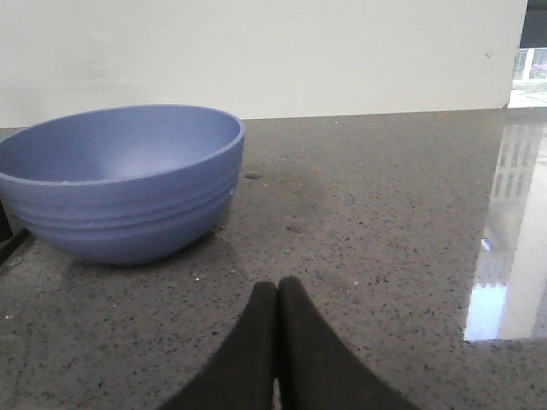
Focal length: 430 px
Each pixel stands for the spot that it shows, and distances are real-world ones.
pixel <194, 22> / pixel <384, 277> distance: 40.8 centimetres.
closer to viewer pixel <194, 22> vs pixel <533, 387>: Pixel <533, 387>.
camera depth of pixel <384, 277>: 24.9 centimetres.
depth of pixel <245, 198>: 34.7 centimetres.
